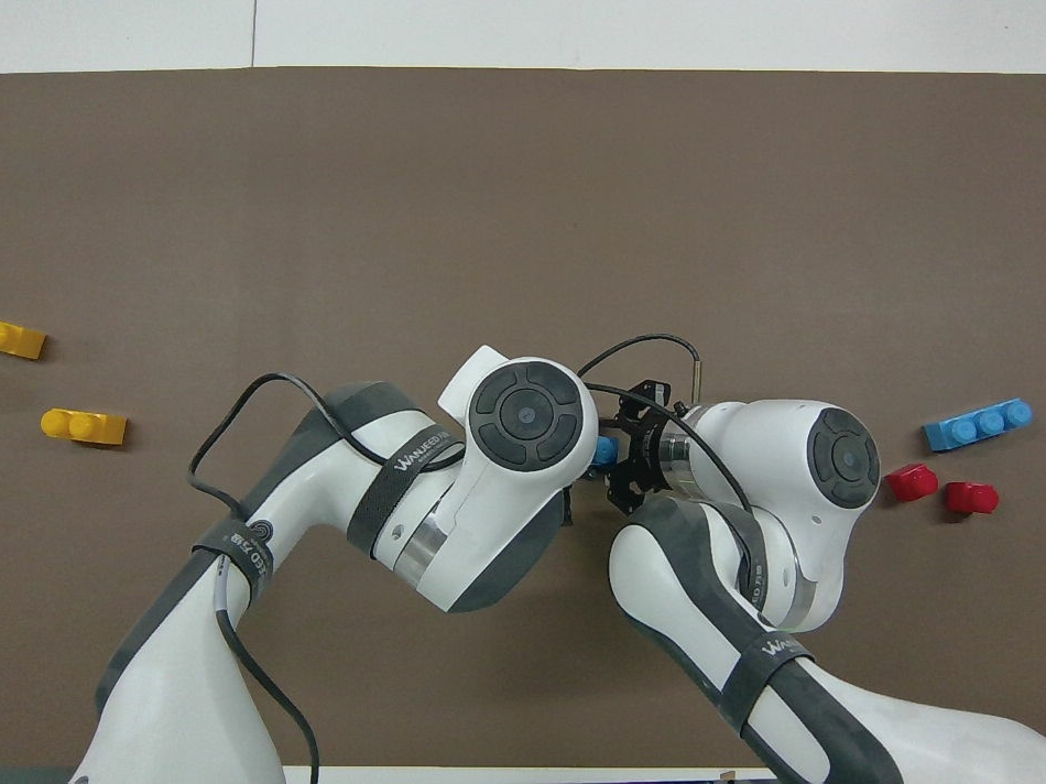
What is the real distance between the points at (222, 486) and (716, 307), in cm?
59.4
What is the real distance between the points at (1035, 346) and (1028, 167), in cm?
21.3
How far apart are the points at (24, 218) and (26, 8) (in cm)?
26.8
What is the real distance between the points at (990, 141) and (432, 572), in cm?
82.0
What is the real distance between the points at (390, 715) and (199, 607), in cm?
48.0
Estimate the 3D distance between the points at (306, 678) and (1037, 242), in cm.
96.4
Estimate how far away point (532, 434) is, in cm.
44.9
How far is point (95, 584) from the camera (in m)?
0.833
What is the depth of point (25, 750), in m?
0.809
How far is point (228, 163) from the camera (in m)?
0.885
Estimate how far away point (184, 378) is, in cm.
85.2
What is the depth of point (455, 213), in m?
0.883
